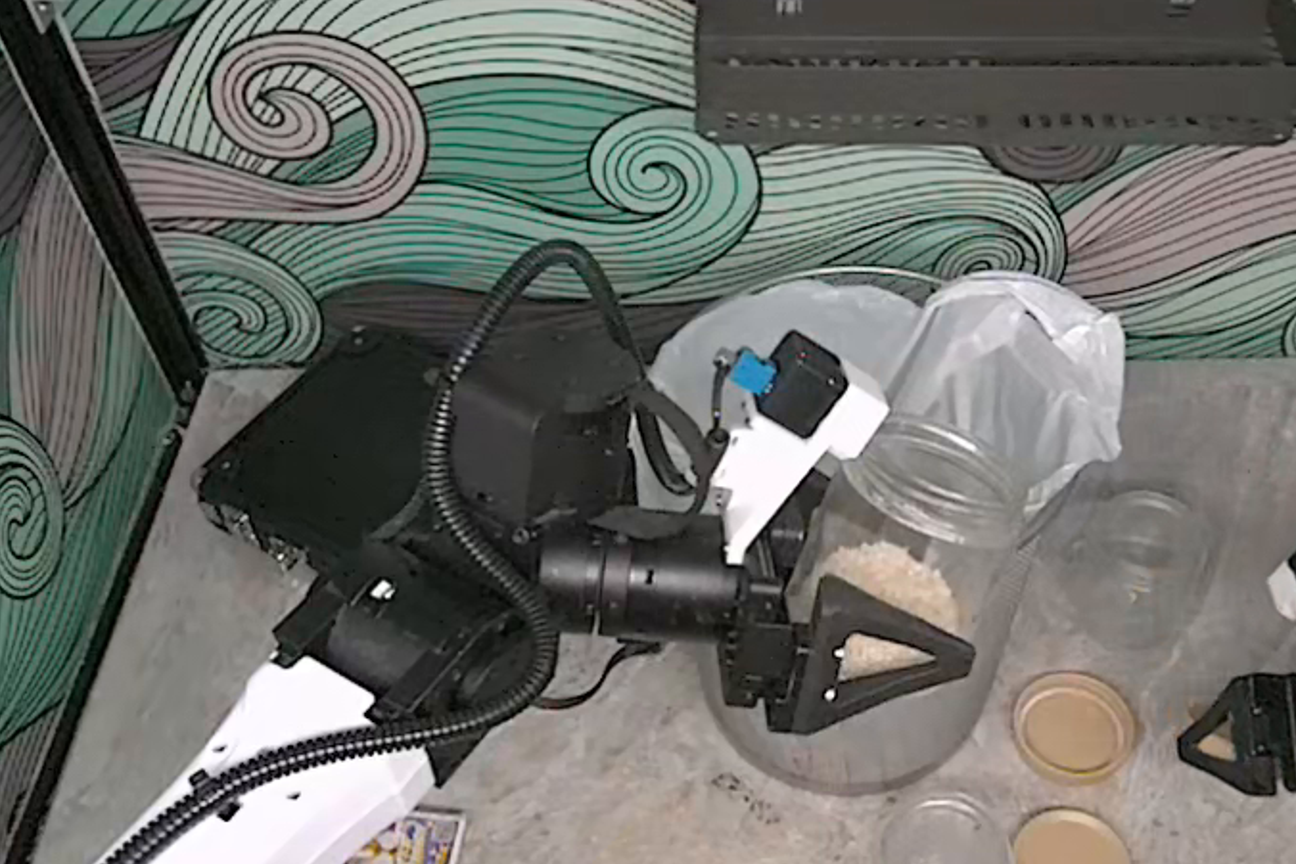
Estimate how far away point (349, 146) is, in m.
1.10
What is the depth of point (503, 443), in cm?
51.9
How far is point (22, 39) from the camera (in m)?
1.00
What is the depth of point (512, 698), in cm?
53.3
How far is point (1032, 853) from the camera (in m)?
0.93
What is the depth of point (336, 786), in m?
0.47
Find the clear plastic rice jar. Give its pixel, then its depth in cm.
(1141, 566), 99.5 cm
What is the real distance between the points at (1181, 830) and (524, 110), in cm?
72.6
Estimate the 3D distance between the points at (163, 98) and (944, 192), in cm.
61.8
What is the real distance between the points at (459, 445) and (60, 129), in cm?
71.8
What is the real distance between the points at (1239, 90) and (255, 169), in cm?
75.3
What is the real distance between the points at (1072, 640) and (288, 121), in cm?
73.1
